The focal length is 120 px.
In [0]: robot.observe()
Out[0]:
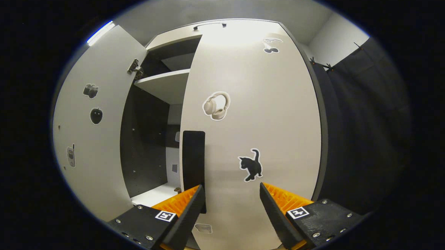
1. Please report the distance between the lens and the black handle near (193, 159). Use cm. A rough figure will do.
15cm
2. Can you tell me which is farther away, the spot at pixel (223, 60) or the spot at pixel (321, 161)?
the spot at pixel (223, 60)
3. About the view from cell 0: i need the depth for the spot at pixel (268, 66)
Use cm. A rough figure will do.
20cm
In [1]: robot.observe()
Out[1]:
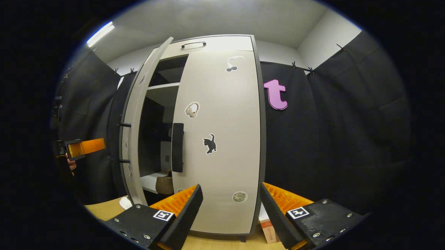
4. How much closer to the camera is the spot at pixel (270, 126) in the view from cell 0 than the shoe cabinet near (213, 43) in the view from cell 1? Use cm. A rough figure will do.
23cm
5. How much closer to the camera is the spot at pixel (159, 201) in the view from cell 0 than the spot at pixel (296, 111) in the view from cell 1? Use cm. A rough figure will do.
44cm
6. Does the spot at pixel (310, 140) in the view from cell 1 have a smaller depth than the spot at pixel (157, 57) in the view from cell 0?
no
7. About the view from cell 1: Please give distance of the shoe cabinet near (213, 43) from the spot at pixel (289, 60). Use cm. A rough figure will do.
143cm
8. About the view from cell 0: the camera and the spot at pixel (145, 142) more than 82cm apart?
no
